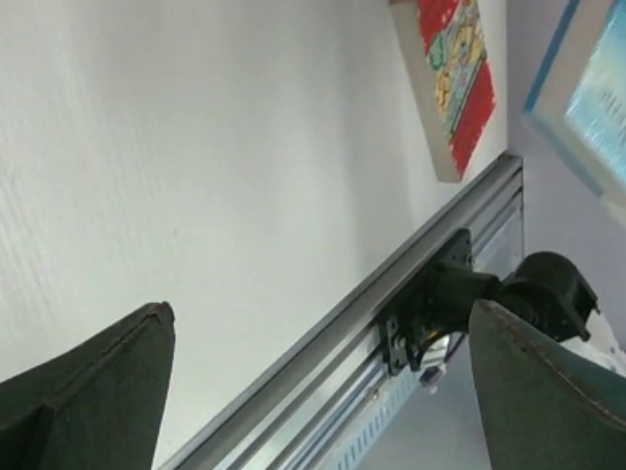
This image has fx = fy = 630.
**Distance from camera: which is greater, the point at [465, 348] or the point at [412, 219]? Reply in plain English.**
The point at [465, 348] is the more distant one.

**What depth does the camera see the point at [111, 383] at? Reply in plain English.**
Depth: 4.2 in.

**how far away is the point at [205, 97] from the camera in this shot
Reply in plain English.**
Approximately 13.9 in.

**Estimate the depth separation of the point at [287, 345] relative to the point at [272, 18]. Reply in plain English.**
The point at [287, 345] is farther by 2.3 in.

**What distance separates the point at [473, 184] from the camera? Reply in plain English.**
29.2 in, roughly.

